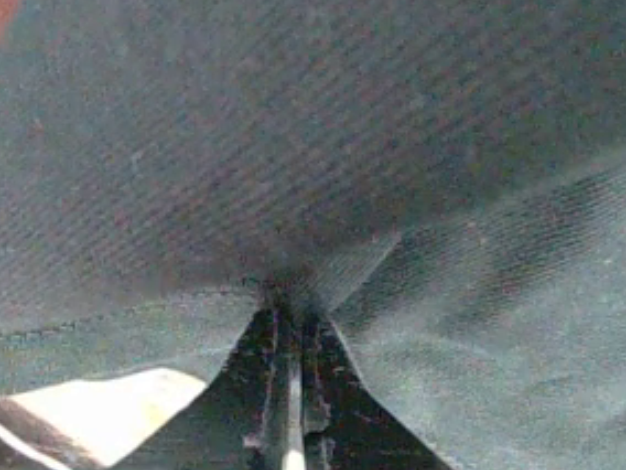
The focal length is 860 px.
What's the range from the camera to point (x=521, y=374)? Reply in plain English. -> Measured from the camera, point (x=521, y=374) is 14.3 cm away.
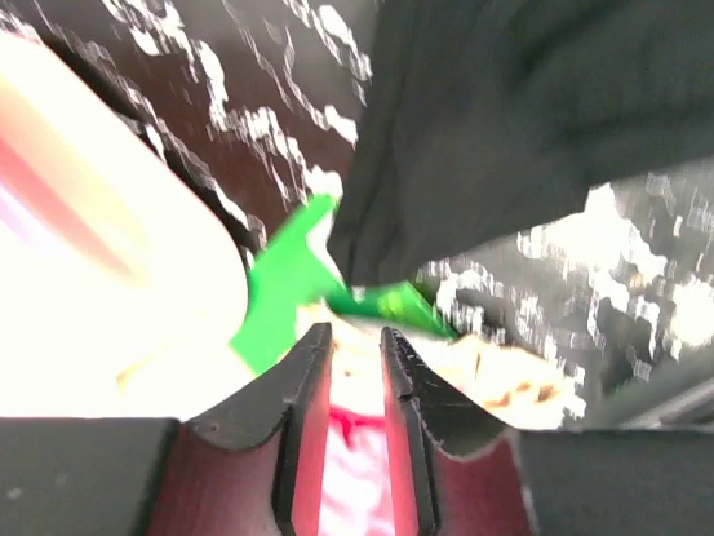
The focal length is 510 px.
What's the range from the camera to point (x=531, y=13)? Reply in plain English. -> Measured from the camera, point (x=531, y=13) is 32.5 cm away.
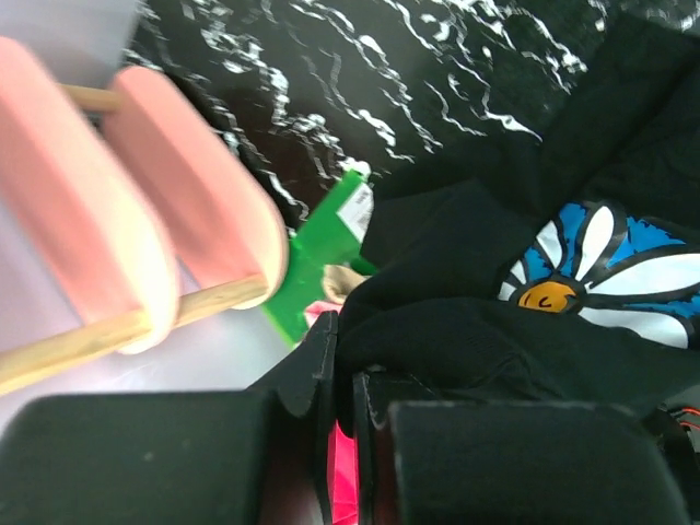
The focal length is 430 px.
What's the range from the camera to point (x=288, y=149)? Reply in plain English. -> Measured from the camera, point (x=288, y=149) is 52.1 cm away.
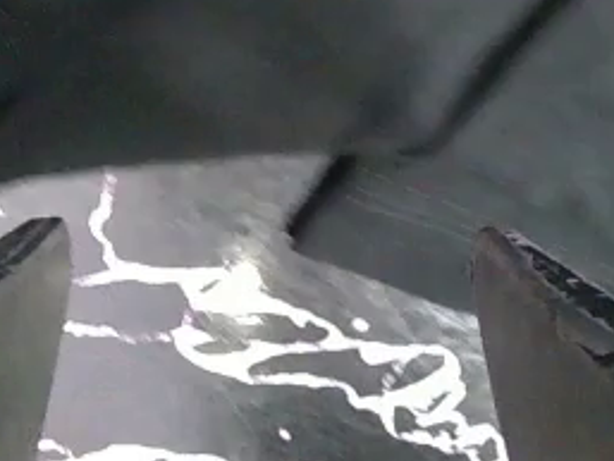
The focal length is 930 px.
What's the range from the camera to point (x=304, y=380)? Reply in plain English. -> Measured from the camera, point (x=304, y=380) is 21.9 cm away.
